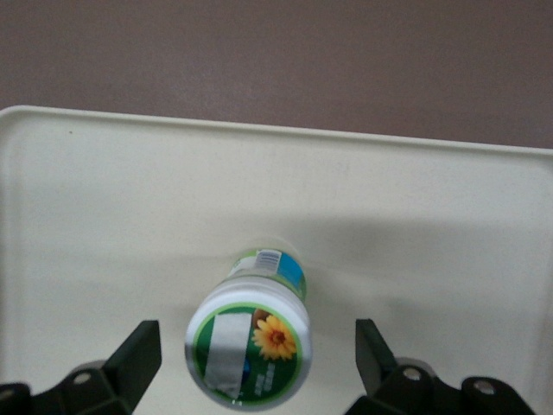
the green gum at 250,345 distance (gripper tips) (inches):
0.6
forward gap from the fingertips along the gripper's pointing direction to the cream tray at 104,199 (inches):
3.1
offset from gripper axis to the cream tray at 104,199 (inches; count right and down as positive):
-4.4, -2.0
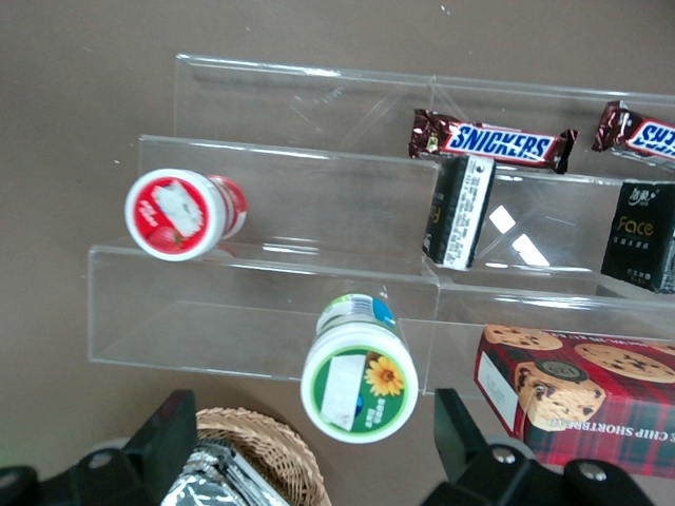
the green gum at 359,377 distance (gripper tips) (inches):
1.3
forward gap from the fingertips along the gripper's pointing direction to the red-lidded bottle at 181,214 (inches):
3.6
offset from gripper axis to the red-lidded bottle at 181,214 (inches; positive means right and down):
-3.3, -2.6
